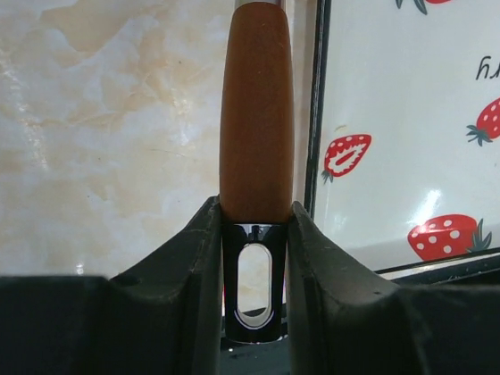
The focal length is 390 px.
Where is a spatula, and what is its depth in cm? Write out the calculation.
Pixel: (256, 160)
Edge pixels: (221, 143), (293, 145)
Size in pixels = √((293 - 221)² + (145 - 143)²) = 72 px
Actual size ≈ 2.3 cm
Depth = focal length × actual size / size in pixels = 390 × 2.3 / 72 = 12.5 cm
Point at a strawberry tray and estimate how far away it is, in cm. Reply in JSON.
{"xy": [454, 22], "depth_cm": 24.2}
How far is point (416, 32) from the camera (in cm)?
24.0
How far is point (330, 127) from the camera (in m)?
0.258
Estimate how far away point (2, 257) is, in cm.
25.6
